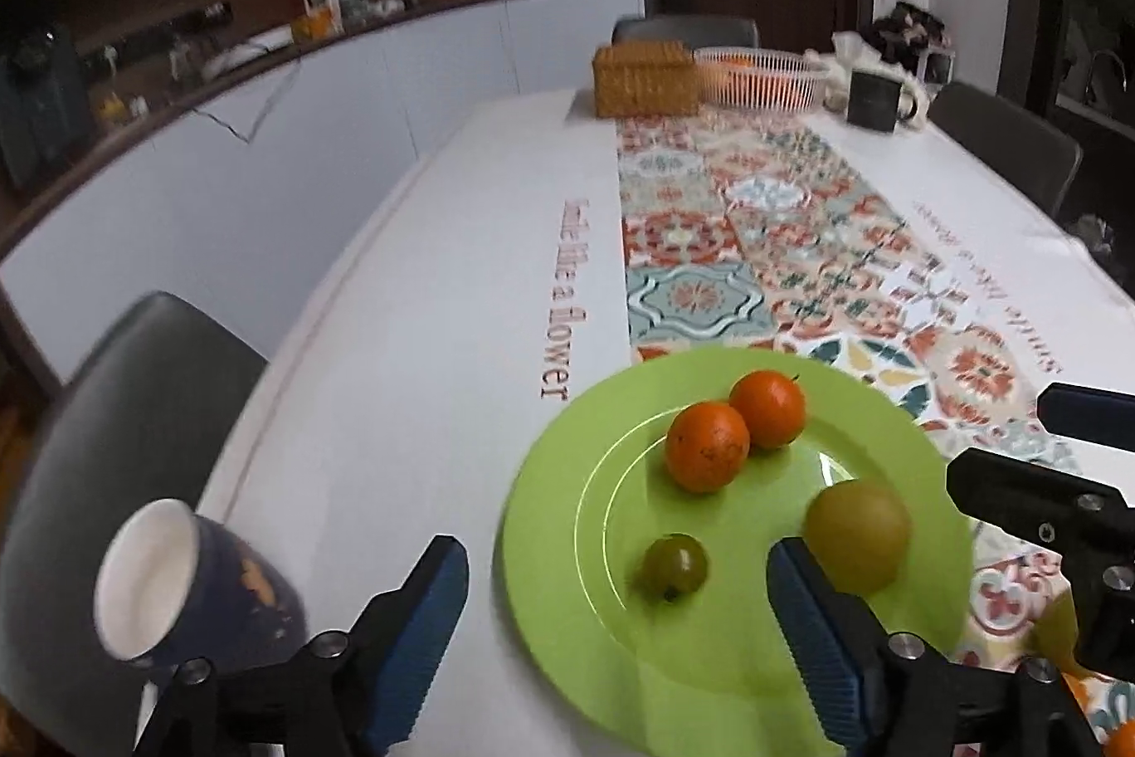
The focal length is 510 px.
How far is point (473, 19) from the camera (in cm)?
131.2
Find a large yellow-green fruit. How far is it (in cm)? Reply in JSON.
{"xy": [858, 534], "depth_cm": 17.8}
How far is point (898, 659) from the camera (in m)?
0.069
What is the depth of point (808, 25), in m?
1.659
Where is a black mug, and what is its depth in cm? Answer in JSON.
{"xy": [873, 98], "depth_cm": 62.0}
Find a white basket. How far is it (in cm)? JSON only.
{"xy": [761, 77], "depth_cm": 65.3}
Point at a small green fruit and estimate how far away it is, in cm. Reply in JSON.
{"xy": [675, 564], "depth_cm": 19.7}
